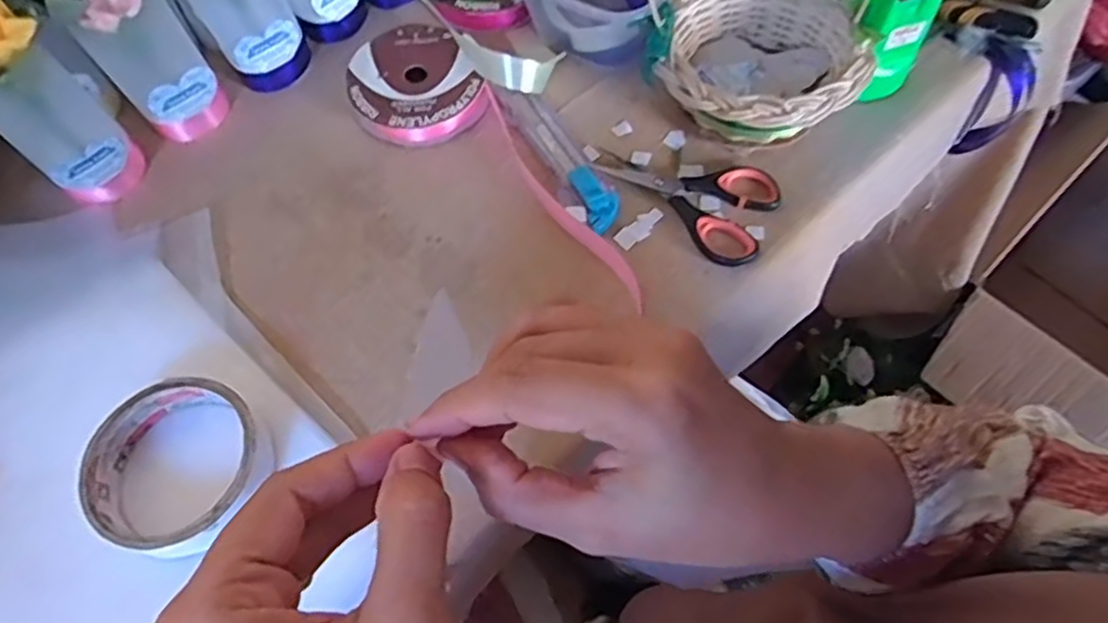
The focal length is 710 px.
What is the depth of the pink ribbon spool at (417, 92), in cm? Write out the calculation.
Opposite edges: (346, 89), (488, 89)
Real size parallel to the image plane ≈ 9.7 cm
Size in pixels = 488 - 346 = 142 px
Depth = focal length × real size / size in pixels = 710 × 9.7 / 142 = 48.5 cm
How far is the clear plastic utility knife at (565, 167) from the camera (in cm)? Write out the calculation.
Opposite edges: (491, 83), (606, 233)
Real size parallel to the image plane ≈ 12.3 cm
Size in pixels = √((606 - 491)² + (233 - 83)²) = 189 px
Depth = focal length × real size / size in pixels = 710 × 12.3 / 189 = 46.2 cm
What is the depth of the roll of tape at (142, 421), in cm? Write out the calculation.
Opposite edges: (79, 466), (275, 466)
Real size parallel to the image plane ≈ 9.9 cm
Size in pixels = 275 - 79 = 196 px
Depth = focal length × real size / size in pixels = 710 × 9.9 / 196 = 35.9 cm
